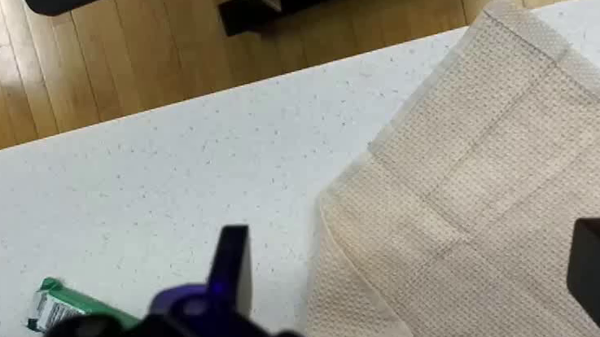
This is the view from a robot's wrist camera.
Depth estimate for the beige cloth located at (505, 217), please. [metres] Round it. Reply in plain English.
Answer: Looks like 0.45 m.
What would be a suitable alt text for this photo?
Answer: A beige cloth and a green-wrapped item lie on a speckled white tabletop above a wooden floor.
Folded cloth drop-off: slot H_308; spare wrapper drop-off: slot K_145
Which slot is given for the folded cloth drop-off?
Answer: The folded cloth drop-off is slot H_308.
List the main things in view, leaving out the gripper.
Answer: Beige cloth, green packet, white tabletop, wooden floor
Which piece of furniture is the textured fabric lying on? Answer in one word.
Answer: Table
